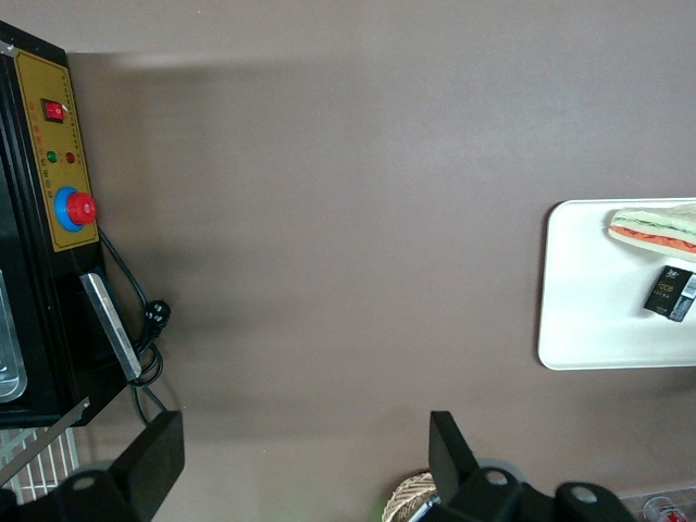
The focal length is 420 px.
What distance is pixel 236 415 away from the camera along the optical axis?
25.95 inches

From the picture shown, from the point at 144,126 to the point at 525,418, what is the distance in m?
0.710

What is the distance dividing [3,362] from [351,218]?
16.81 inches

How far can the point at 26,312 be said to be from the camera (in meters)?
0.468

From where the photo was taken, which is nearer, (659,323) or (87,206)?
(87,206)

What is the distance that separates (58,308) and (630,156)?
75.9 cm

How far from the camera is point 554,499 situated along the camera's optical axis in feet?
0.302

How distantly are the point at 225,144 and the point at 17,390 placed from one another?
388 millimetres

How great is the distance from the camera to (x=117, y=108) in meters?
0.563

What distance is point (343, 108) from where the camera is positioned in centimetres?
56.6

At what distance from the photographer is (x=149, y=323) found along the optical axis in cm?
59.6

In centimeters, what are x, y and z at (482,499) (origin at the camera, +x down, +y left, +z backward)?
(4.9, -2.7, -8.8)

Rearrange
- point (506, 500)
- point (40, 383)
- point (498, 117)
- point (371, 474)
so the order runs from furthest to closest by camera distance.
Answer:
point (371, 474) → point (498, 117) → point (40, 383) → point (506, 500)

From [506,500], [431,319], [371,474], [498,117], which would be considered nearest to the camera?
[506,500]

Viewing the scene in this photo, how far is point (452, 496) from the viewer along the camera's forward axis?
0.101 meters

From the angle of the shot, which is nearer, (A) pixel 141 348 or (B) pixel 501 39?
(B) pixel 501 39

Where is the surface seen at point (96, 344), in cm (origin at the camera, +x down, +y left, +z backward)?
(10.2, 33.4, -54.9)

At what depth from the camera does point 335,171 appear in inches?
22.95

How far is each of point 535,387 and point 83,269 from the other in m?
0.670

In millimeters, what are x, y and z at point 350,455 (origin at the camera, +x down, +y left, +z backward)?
(303, 1, -676)

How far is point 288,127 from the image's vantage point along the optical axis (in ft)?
1.874

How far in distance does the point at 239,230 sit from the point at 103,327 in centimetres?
21.4

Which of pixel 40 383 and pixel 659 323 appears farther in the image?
pixel 659 323
